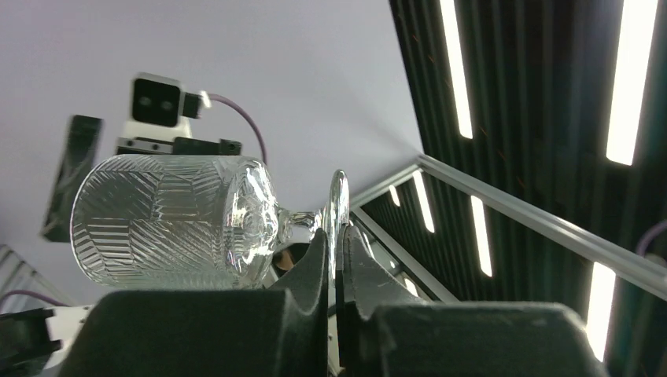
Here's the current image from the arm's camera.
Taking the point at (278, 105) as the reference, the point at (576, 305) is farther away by 1.69 m.
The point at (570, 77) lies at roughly 1.77 m from the camera.
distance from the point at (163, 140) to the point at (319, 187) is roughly 0.57 m
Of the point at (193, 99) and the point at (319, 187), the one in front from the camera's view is the point at (193, 99).
